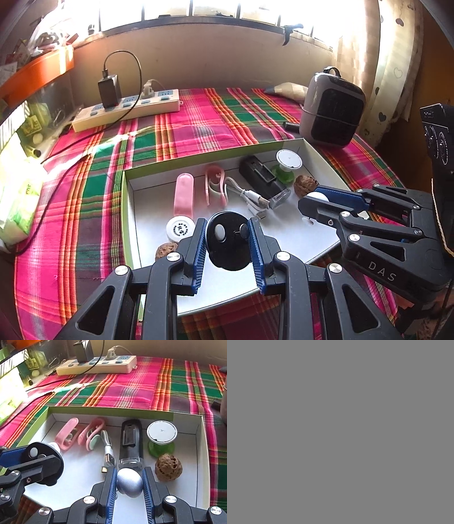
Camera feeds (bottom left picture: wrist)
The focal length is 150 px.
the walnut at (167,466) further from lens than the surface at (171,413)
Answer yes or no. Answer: no
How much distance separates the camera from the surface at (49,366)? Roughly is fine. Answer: 52 centimeters
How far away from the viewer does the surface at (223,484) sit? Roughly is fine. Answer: 13 centimeters
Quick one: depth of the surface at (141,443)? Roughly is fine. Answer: 17 centimeters
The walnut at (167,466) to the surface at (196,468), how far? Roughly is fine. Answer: 5 centimeters
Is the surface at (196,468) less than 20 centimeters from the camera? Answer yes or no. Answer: yes
